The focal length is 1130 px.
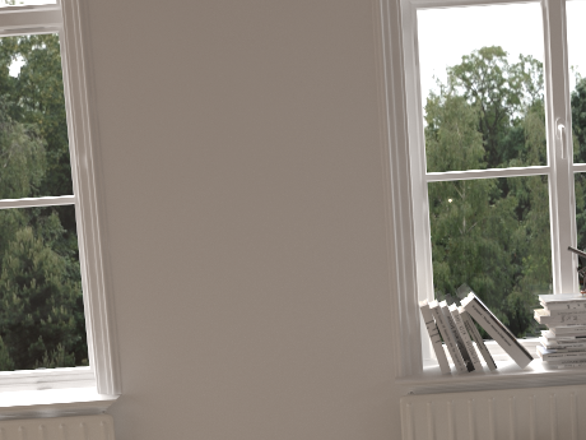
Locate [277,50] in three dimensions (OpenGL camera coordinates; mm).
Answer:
(-49, 552, -3750)

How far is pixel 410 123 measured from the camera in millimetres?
3899

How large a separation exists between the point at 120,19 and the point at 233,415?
1357 mm

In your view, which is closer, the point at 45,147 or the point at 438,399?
the point at 438,399

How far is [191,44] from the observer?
3771 millimetres

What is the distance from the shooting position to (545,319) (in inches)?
146

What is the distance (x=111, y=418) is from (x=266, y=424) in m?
0.51

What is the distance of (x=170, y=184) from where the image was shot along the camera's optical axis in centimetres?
380

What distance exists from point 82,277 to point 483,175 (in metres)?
1.45

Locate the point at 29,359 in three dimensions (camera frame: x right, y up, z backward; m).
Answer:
(-0.93, -0.50, -4.09)

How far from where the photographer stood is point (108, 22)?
12.4 ft

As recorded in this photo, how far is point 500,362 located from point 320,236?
776 millimetres

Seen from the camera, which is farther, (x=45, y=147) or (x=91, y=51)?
(x=45, y=147)

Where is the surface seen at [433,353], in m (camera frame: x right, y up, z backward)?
(0.50, -0.47, -3.95)

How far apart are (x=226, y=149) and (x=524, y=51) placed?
1081mm

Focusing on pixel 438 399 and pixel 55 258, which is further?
pixel 55 258

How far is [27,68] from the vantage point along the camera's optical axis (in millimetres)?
4030

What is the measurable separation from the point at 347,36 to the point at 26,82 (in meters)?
1.14

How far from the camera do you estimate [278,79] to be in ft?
12.3

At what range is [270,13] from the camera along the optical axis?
12.3 feet

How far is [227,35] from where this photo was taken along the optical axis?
12.3ft
